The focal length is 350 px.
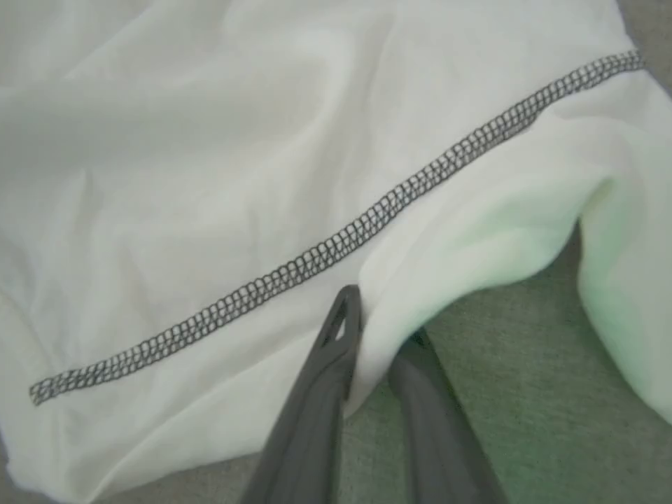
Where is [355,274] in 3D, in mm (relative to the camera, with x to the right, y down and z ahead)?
(6, 7, 103)

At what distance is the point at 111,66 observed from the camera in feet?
0.435

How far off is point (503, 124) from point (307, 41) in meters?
0.074

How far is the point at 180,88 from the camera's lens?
125 millimetres

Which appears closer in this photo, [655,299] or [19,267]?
[655,299]

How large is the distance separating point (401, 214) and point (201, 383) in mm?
77

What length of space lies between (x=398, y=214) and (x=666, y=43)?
0.113 meters

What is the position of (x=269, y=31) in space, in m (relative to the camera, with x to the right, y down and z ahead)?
(-0.024, -0.080, 0.133)

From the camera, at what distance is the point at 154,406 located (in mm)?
102

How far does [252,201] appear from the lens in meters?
0.111

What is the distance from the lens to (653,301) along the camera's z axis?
0.081 m

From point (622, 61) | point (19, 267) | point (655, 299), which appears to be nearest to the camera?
point (655, 299)

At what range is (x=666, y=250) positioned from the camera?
0.269 feet

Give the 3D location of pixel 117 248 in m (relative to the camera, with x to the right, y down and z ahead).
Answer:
(-0.069, -0.001, 0.117)

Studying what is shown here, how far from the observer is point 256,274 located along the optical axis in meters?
0.109

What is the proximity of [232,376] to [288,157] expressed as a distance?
2.70 inches

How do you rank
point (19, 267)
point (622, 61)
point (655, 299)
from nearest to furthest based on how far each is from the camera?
point (655, 299), point (622, 61), point (19, 267)

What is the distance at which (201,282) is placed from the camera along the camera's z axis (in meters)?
0.112

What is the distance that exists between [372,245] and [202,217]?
54 mm

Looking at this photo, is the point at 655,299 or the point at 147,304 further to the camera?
the point at 147,304

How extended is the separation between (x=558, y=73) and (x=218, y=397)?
5.63 inches

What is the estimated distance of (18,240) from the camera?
13.1 cm

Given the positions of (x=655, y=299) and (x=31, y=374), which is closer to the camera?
(x=655, y=299)
